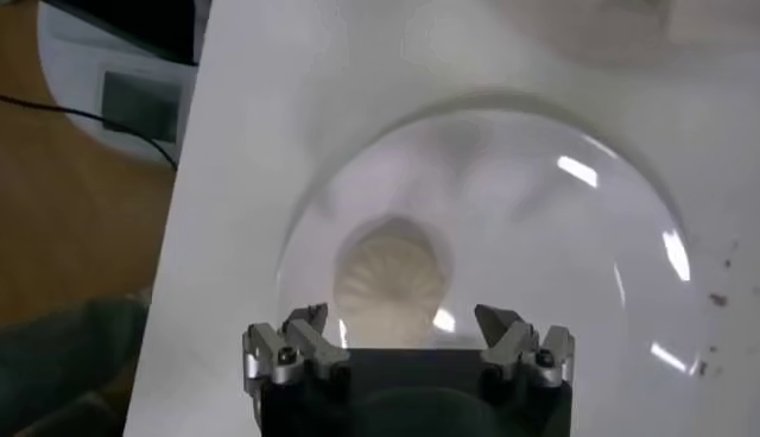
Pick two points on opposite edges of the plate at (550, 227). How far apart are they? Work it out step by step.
Actual size ≈ 30.6 cm
Edge pixels: (324, 186), (704, 330)
Size in the image = √((704 − 324)² + (330 − 186)²) = 406 px
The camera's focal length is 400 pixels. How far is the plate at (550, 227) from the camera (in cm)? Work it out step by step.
Distance = focal length × actual size ÷ size in the image = 400 × 30.6 ÷ 406 = 30.1 cm
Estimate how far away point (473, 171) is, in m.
0.301
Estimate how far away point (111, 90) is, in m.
0.850
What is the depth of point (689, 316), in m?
0.296
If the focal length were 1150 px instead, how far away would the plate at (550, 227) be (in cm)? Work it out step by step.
Distance = focal length × actual size ÷ size in the image = 1150 × 30.6 ÷ 406 = 86.7 cm
